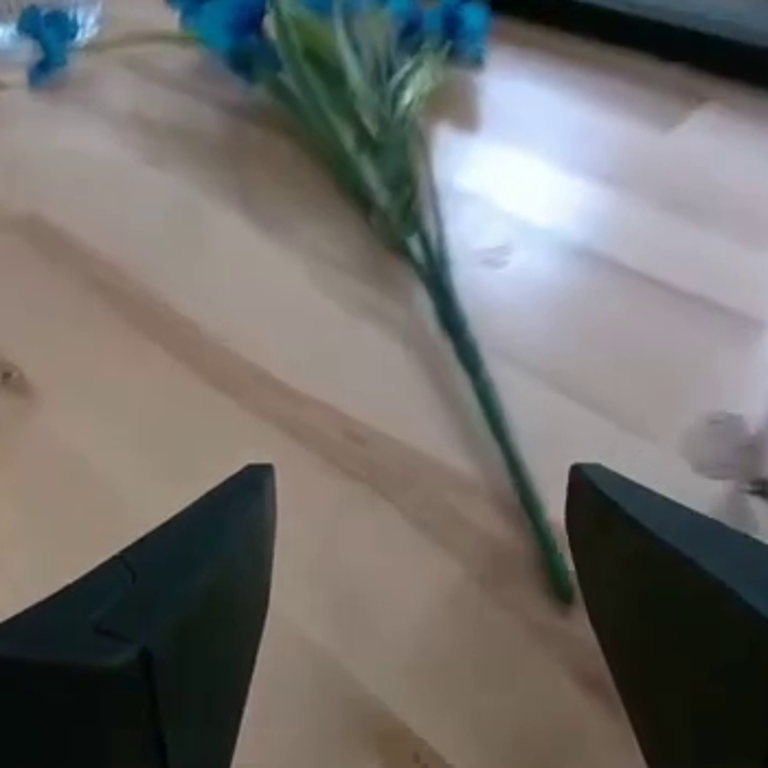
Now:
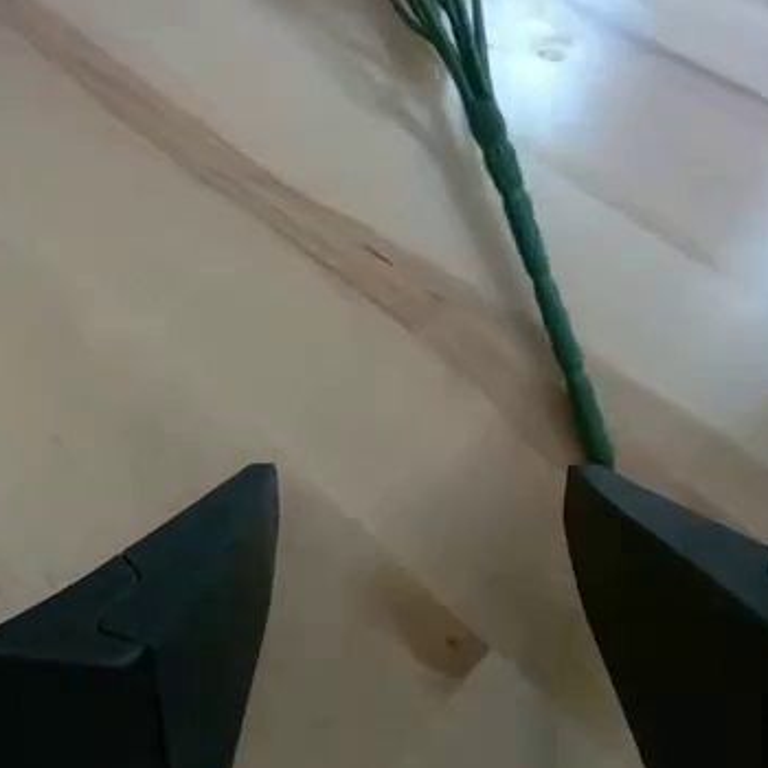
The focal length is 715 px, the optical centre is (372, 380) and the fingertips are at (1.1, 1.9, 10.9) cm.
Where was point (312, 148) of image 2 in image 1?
[306, 349]
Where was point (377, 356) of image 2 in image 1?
[361, 523]
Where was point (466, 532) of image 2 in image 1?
[435, 667]
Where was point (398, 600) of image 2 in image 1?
[373, 731]
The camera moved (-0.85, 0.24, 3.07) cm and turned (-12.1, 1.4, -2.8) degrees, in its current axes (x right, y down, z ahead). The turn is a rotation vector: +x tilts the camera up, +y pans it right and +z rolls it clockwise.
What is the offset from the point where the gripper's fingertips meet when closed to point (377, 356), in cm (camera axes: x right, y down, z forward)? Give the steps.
Same point in image 1: (361, 523)
Lens distortion: small
Corrected for the turn = (361, 523) rotated by (12.1, -1.4, 2.8) degrees = (341, 369)
Shift in x = 341 - 377 = -36 px
Pixels from centre = 341 - 372 = -31 px
Depth = (focal length × move right - pixels from centre × move ahead) / shift = (715 × (-0.85) - (-31) × 3.07) / (-36) = (-607.75 - (-95.17)) / (-36) = -512.58 / (-36) = 14.2 cm
Right of the camera = (x - centre x) × depth / focal length = (377 - 372) × 14.2 / 715 = 0.1 cm
Down from the camera = (y - centre y) × depth / focal length = (356 - 380) × 14.2 / 715 = -0.5 cm
Offset = (right, down, depth) - fingertips = (0.1, -0.5, 14.2) - (1.1, 1.9, 10.9) = (-1.0, -2.4, 3.3) cm
If I closed now, would that point be between the fingertips? no
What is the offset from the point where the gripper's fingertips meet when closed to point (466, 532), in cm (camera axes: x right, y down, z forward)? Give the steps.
Same point in image 1: (435, 667)
Lens distortion: small
Corrected for the turn = (435, 667) rotated by (12.1, -1.4, 2.8) degrees = (405, 505)
Shift in x = 405 - 466 = -61 px
Pixels from centre = 405 - 372 = 33 px
Depth = (focal length × move right - pixels from centre × move ahead) / shift = (715 × (-0.85) - 33 × 3.07) / (-61) = (-607.75 - 101.31) / (-61) = -709.06 / (-61) = 11.6 cm
Right of the camera = (x - centre x) × depth / focal length = (466 - 372) × 11.6 / 715 = 1.5 cm
Down from the camera = (y - centre y) × depth / focal length = (532 - 380) × 11.6 / 715 = 2.5 cm
Offset = (right, down, depth) - fingertips = (1.5, 2.5, 11.6) - (1.1, 1.9, 10.9) = (0.4, 0.6, 0.7) cm
If I closed now, would that point be between the fingertips? yes
